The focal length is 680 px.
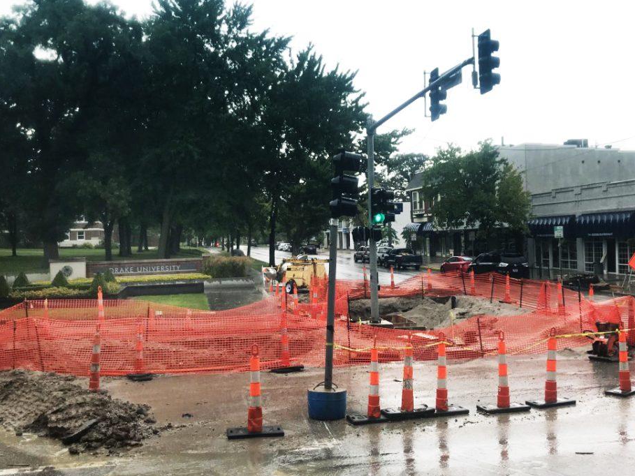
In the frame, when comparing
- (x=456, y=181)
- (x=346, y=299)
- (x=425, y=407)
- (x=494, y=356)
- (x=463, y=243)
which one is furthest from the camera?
(x=463, y=243)

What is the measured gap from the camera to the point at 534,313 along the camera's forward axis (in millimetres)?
18428

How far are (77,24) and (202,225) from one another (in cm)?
2068

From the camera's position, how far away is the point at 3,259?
6363 cm

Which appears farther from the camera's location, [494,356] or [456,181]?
[456,181]

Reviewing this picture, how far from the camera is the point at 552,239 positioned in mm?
46360

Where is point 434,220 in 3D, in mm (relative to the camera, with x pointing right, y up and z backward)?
(9343, 1368, -53724)

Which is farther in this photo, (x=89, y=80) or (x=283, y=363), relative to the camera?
(x=89, y=80)

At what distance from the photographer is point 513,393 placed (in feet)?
35.7

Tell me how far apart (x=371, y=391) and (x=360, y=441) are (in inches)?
40.6

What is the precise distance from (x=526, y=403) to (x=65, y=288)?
73.1ft

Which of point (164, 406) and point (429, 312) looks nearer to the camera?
point (164, 406)

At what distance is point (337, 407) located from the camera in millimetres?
9393

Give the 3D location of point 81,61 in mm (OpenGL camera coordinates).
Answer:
(-15384, 11555, -45056)

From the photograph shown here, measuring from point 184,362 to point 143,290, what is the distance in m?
17.9

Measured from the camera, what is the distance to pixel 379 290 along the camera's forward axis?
89.2 feet

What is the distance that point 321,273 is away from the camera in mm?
32198

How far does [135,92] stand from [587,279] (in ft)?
107

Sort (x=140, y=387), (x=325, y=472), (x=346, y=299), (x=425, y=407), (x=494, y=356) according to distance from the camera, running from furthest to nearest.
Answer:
(x=346, y=299)
(x=494, y=356)
(x=140, y=387)
(x=425, y=407)
(x=325, y=472)

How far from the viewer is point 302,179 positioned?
53204mm

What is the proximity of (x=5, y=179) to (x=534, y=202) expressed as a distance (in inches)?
1464

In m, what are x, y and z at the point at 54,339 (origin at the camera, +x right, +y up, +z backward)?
(-5.26, -2.04, -13.81)

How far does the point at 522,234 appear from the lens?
161 ft
